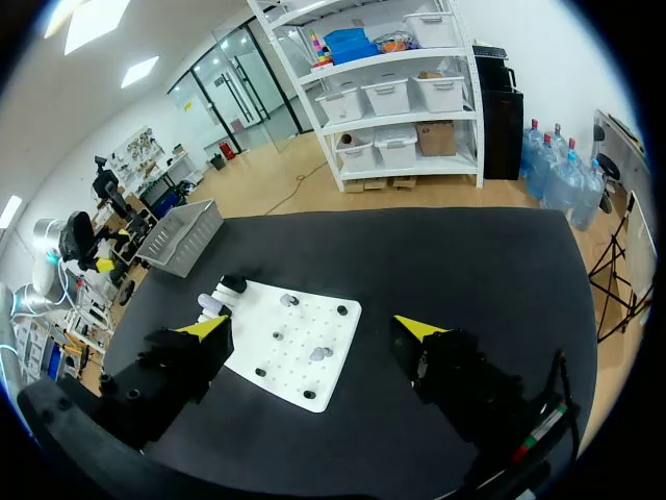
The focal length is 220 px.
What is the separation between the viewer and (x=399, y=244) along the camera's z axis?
337mm

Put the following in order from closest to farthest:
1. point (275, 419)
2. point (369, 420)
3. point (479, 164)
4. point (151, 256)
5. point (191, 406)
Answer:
1. point (369, 420)
2. point (275, 419)
3. point (191, 406)
4. point (151, 256)
5. point (479, 164)

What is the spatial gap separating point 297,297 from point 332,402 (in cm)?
16.9

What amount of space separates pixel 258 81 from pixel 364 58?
272.0 cm

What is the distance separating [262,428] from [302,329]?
161mm

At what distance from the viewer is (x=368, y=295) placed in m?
0.30

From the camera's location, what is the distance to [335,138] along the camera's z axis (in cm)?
169.6

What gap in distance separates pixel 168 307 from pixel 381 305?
0.51 metres

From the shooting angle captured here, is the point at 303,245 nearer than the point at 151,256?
Yes

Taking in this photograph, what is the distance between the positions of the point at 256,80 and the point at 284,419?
3.97 meters

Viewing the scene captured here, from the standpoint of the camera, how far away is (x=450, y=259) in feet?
0.92

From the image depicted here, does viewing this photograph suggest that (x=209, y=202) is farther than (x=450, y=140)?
No

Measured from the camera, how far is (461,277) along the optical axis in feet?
0.84

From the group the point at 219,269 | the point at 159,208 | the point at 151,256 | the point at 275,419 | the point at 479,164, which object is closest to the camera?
the point at 275,419

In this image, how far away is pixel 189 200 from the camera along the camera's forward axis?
3.55m

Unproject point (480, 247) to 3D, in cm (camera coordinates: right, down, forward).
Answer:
(24.5, 0.7, 27.0)

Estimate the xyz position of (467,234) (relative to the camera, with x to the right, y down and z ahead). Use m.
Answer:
(0.236, -0.013, 0.293)

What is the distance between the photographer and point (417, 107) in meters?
1.15

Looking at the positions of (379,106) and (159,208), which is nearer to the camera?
(379,106)

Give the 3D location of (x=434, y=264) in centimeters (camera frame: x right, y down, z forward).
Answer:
(16.7, 3.1, 28.8)

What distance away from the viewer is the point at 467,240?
11.33 inches

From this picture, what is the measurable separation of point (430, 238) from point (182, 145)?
17.244ft

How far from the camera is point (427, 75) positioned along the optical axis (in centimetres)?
89.8
